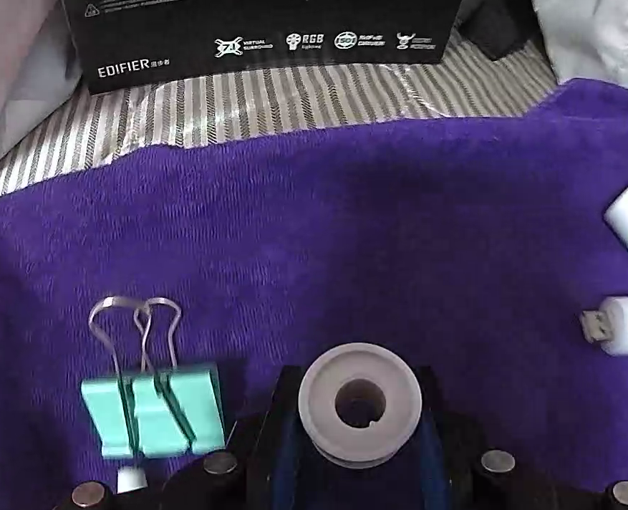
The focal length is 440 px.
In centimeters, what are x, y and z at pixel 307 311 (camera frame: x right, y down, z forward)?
(-0.2, 2.0, 15.2)

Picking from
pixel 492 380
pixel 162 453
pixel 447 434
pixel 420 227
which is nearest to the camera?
pixel 447 434

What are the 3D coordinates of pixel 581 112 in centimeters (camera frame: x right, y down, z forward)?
(13.6, -7.5, 18.7)

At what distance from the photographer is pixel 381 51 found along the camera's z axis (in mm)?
232

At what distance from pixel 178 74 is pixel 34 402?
0.574 feet

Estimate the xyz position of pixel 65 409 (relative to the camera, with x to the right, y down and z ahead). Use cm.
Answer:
(-8.5, 5.1, 12.6)

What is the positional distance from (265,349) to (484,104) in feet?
0.611

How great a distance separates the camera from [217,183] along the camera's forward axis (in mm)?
148

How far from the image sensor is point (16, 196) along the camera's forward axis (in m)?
0.132

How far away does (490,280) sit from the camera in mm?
162

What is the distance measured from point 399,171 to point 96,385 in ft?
0.422

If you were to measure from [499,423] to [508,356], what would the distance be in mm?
26

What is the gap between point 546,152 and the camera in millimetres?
173

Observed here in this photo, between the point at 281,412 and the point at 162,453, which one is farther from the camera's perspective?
the point at 162,453

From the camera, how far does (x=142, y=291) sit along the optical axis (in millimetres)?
149

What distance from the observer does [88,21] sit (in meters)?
0.172

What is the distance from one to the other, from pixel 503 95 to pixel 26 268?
261 millimetres

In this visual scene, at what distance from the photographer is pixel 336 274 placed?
15.9 cm

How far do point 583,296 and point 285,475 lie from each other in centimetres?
14.5

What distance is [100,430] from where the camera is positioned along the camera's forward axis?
0.117m

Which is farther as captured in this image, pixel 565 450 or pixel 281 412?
pixel 565 450

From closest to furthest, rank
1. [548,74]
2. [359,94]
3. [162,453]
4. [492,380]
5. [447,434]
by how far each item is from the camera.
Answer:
[447,434], [162,453], [492,380], [359,94], [548,74]
